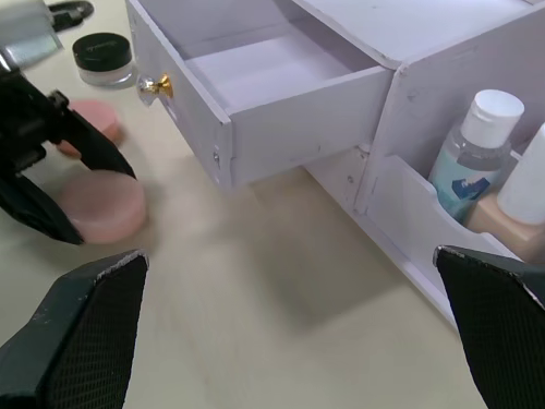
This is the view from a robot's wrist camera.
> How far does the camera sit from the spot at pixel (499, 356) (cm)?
7.8
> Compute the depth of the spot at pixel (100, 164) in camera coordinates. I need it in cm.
28.9
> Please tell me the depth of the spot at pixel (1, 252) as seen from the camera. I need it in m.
0.259
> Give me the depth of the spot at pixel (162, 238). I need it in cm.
27.7
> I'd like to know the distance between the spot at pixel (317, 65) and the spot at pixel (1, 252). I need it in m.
0.236
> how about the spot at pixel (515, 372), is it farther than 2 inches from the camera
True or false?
True
